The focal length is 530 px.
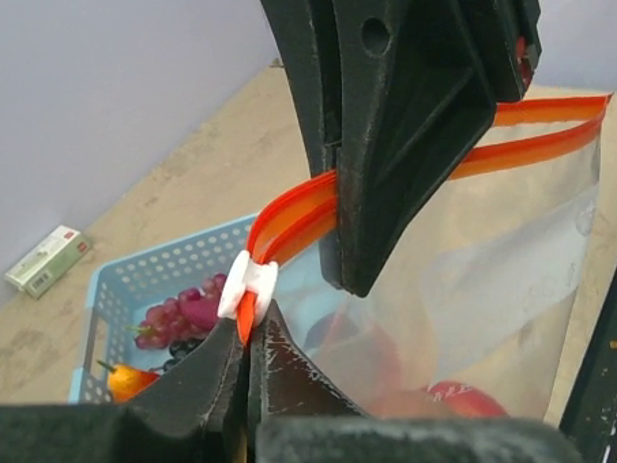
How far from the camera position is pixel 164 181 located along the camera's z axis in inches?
34.14

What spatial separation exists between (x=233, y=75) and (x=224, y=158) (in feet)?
0.760

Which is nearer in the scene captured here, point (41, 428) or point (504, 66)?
point (41, 428)

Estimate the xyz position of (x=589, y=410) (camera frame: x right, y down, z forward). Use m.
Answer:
(0.233, 0.149, 0.451)

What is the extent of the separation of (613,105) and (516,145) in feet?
1.965

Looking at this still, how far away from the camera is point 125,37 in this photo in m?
0.819

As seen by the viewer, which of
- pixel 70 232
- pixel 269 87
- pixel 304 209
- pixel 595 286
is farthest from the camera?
pixel 269 87

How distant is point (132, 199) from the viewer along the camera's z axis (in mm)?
855

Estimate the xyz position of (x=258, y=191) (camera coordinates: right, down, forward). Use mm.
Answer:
(-75, -60, 781)

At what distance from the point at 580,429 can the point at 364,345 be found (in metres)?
0.333

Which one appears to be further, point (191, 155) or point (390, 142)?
point (191, 155)

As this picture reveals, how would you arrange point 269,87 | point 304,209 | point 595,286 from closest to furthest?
point 304,209 → point 595,286 → point 269,87

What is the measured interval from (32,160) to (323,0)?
724mm

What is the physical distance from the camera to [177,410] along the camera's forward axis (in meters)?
0.074

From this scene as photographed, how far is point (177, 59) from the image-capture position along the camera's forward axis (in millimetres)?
905

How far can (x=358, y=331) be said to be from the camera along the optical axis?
0.200 metres

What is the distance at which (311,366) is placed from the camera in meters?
0.095

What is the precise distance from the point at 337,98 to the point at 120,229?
0.713 m

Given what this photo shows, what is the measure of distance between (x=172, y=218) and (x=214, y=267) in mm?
183

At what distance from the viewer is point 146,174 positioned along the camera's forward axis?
897 mm

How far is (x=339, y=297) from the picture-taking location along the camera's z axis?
0.607ft

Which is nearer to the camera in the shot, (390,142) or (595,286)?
(390,142)

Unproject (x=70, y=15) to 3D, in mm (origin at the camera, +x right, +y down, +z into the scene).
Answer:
(-345, -313, 740)
